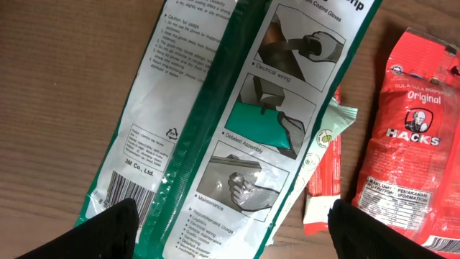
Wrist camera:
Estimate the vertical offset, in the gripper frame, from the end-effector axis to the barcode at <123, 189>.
The up/down offset of the barcode at <123, 189> from the tool axis, in the tool frame, is 35 millimeters down.
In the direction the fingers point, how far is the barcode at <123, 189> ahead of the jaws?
Depth-wise, along the approach, the barcode at <123, 189> lies in front of the fingers by 55 millimeters.
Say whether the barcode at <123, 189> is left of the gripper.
Yes.
